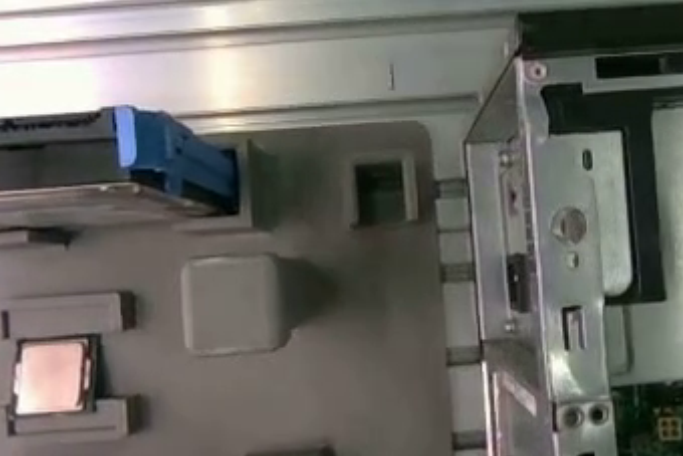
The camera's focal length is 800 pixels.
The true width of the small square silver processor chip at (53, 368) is 3.4 centimetres.
